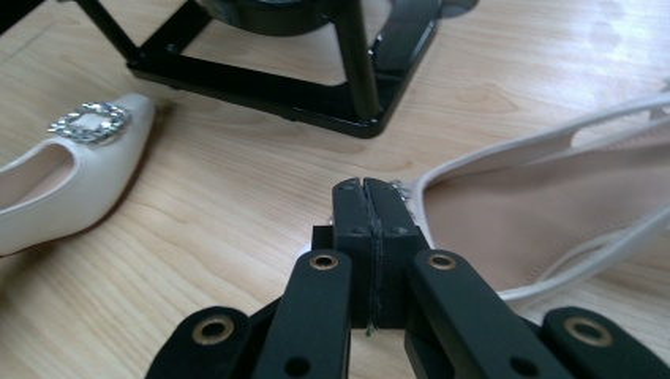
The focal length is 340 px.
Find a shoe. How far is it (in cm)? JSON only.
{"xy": [63, 183], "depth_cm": 21.5}
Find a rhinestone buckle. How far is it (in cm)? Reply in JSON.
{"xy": [98, 135], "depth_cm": 23.1}
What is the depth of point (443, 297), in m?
0.062
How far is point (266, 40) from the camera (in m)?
0.315
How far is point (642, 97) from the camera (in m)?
0.201
